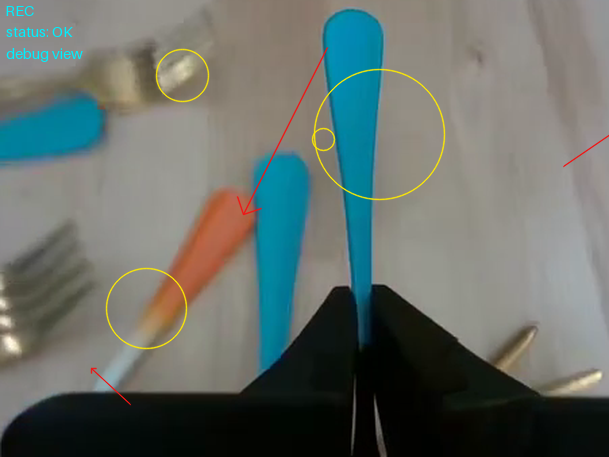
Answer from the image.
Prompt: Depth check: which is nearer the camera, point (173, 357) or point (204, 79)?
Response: Point (173, 357).

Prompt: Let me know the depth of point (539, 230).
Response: Around 6.2 inches.

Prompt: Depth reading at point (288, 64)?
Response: Around 6.7 inches.

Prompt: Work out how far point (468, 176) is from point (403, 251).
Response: Around 1.6 inches.

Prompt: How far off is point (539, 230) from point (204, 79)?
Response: Around 5.4 inches.

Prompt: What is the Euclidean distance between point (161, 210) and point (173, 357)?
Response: Around 1.9 inches.

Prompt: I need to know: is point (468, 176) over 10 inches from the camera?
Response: Nope.

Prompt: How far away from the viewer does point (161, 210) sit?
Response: Around 5.9 inches.

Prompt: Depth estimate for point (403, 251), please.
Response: Around 6.0 inches.

